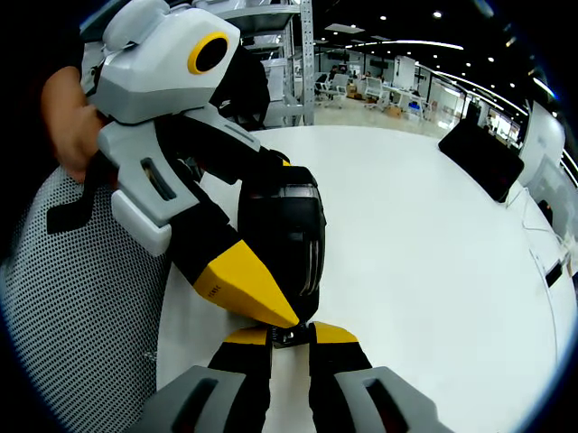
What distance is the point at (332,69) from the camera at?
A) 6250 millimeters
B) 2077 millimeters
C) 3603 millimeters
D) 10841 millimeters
C)

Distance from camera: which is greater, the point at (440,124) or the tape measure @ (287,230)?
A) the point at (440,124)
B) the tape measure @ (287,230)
A)

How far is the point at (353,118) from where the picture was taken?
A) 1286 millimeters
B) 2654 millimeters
B)

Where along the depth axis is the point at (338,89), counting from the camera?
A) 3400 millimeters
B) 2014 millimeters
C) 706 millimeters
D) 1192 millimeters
A)

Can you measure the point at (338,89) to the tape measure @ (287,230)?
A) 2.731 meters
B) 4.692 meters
B)

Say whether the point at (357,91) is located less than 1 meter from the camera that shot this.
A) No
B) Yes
A)

